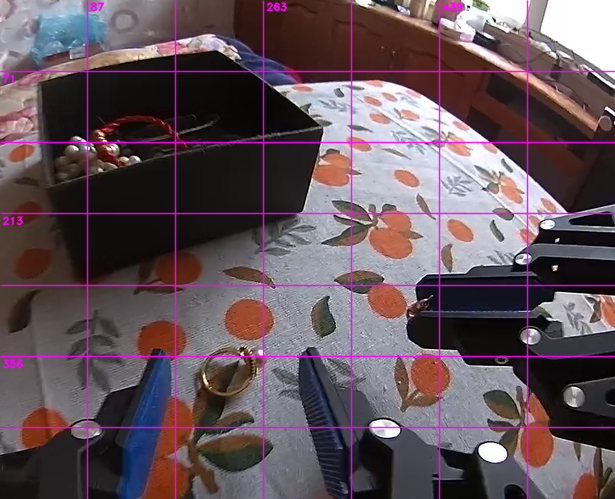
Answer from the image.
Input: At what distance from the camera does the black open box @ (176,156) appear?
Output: 13.6 cm
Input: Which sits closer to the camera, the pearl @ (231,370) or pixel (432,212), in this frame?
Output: the pearl @ (231,370)
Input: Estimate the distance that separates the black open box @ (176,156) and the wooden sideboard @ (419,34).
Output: 139.1 cm
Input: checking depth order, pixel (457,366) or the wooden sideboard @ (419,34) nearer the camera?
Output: pixel (457,366)
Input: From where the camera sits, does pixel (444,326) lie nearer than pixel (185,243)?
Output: yes
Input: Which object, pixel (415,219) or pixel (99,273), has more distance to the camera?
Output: pixel (415,219)
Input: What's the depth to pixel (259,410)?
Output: 13.3 cm
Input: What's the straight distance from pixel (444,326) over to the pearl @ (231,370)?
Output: 8.4 cm
